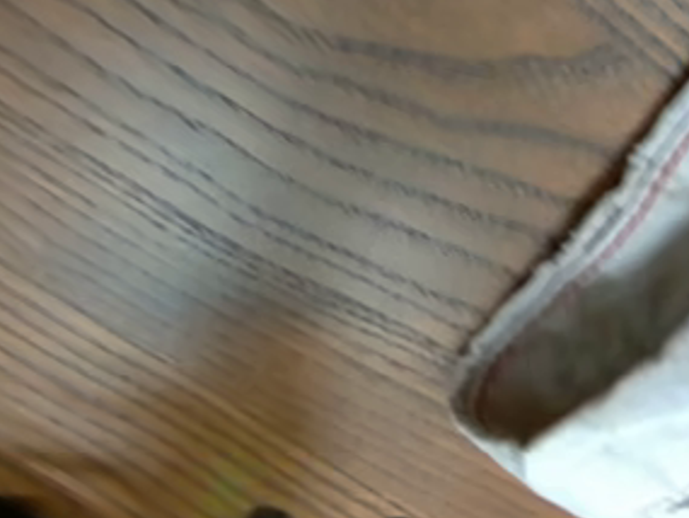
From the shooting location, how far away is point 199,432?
0.204 m

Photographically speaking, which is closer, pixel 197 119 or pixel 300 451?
pixel 197 119

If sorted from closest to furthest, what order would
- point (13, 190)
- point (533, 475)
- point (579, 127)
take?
point (579, 127) < point (13, 190) < point (533, 475)

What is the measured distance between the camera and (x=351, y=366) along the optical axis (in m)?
0.185

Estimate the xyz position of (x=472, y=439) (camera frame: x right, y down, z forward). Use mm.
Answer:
(31, 44, 191)

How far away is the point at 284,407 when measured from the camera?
19.5 centimetres

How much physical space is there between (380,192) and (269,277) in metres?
0.033

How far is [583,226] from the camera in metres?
0.157

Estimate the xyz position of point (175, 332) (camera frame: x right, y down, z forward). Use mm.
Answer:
(-41, 18, 187)

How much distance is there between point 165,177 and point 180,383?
58 mm

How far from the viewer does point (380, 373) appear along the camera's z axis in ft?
0.607

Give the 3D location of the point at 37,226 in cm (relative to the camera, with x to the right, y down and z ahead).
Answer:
(-6.9, -0.7, 17.7)

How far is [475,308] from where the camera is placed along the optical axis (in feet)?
0.562

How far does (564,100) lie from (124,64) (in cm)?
8.4

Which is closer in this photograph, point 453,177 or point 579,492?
point 453,177

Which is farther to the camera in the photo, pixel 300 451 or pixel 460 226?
pixel 300 451

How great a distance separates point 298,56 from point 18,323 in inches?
3.99

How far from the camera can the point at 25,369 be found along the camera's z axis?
0.661 feet

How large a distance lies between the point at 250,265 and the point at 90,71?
52 millimetres

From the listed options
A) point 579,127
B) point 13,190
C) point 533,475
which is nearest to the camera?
point 579,127

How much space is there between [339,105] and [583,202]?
0.051 meters

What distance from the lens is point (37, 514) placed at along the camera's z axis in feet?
0.768

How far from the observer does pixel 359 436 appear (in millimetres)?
197
